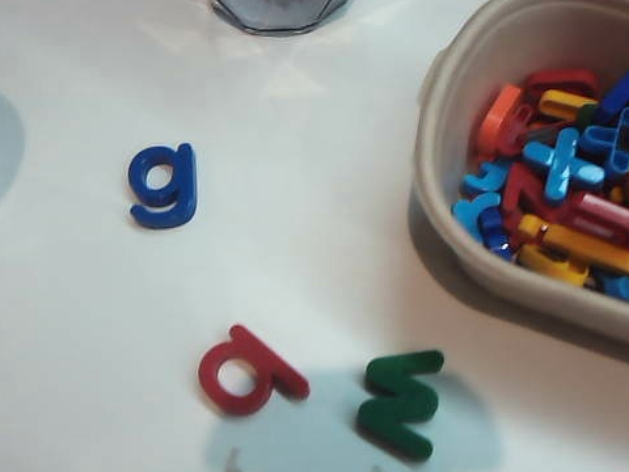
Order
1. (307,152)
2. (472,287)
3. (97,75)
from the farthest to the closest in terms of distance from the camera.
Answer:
(97,75), (307,152), (472,287)

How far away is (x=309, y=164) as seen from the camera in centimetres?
22.4

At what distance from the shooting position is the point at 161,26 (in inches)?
10.24

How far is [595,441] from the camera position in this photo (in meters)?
0.173

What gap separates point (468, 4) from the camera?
25.9cm

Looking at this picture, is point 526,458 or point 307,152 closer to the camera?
point 526,458

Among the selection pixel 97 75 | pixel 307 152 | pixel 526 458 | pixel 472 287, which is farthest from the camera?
pixel 97 75

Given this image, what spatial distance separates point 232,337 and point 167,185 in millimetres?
62

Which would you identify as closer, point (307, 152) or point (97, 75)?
point (307, 152)

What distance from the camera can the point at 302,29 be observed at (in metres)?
0.254

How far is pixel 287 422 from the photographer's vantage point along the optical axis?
0.594 feet

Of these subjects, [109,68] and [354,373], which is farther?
[109,68]

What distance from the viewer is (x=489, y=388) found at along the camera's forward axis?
0.182 meters

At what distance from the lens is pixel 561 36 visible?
7.83 inches

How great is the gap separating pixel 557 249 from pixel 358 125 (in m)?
0.090

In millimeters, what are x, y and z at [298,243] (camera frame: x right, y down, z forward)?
(-6, 3, 209)

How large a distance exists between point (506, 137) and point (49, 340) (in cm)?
16.6

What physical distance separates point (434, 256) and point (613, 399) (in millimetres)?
72

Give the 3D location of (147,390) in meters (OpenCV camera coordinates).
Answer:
(-0.052, 0.048, 0.189)

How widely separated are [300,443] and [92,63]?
174mm

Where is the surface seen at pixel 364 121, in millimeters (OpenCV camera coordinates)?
(20, -45, 233)

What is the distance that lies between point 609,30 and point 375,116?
8.7cm

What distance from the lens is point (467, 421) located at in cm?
17.8
